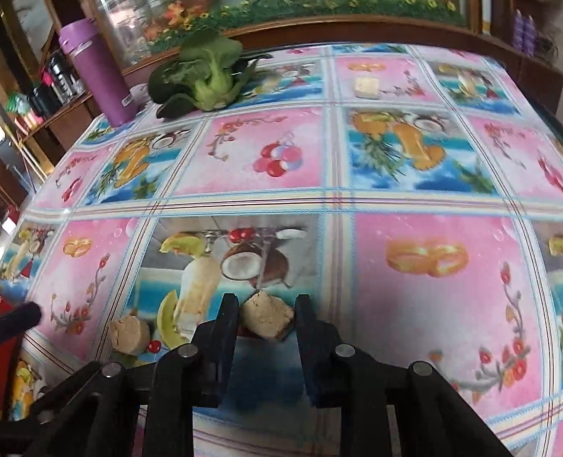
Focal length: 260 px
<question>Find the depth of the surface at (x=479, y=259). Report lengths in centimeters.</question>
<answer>12.3 centimeters or so.</answer>
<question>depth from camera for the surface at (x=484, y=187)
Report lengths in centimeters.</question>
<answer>Depth: 15.4 centimeters.</answer>
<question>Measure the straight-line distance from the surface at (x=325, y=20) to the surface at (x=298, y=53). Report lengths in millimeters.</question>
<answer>Approximately 714 millimeters.</answer>
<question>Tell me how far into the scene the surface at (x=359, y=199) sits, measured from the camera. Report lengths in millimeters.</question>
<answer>The surface at (x=359, y=199) sits about 166 millimeters away.</answer>
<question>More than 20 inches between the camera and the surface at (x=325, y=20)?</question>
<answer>yes</answer>
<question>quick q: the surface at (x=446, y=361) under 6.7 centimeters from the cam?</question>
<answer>no</answer>
